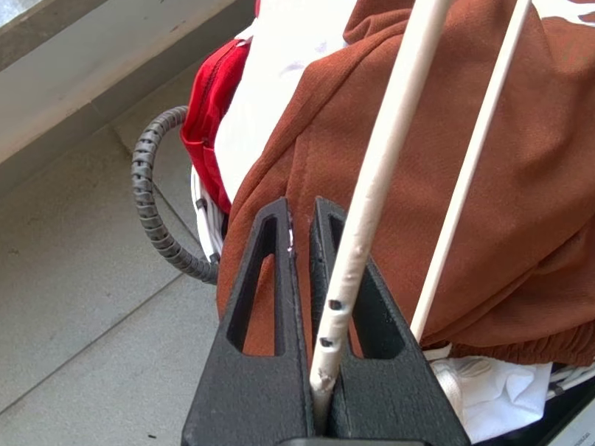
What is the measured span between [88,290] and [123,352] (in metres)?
0.10

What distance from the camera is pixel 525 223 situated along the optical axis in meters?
0.24

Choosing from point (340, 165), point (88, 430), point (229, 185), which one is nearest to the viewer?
point (340, 165)

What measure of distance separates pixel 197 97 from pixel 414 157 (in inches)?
6.25

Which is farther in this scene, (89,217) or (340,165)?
(89,217)

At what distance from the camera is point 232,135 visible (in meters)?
0.28

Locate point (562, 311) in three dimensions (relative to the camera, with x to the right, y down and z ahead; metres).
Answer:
(0.142, 0.048, 0.270)

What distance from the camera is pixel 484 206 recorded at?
23.4 centimetres

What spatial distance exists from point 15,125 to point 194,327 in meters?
0.34

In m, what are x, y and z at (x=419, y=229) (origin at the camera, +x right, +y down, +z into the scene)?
(0.058, 0.003, 0.239)

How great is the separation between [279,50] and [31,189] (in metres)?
0.52

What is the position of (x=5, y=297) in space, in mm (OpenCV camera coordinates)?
(-395, 100, 616)

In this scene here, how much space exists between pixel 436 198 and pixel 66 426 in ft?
1.94

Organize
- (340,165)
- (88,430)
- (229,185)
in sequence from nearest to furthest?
1. (340,165)
2. (229,185)
3. (88,430)

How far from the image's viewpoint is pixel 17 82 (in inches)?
18.78

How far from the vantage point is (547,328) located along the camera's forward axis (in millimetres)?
267

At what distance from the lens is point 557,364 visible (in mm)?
354

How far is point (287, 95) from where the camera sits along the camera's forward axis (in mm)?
264

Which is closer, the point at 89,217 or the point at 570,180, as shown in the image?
the point at 570,180

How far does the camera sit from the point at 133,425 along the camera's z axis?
61.3 centimetres

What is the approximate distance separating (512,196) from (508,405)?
6.55 inches

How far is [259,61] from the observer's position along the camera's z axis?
27.3 cm

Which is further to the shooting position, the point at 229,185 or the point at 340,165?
the point at 229,185
